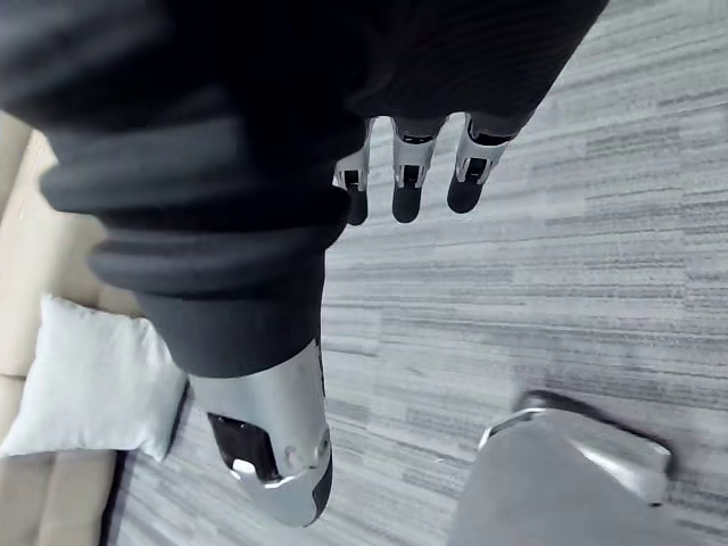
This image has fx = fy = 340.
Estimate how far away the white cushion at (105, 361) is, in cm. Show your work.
Actual span ~ 36.5 cm
Opposite edges: (84, 448), (117, 315)
Span in the image = sqrt((117 - 84)**2 + (448 - 315)**2) = 137 px
Depth = focal length * actual span / span in the image = 340 * 36.5 / 137 = 90.6 cm
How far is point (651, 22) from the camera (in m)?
0.573
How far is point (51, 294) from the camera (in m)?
0.972
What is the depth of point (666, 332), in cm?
48.8
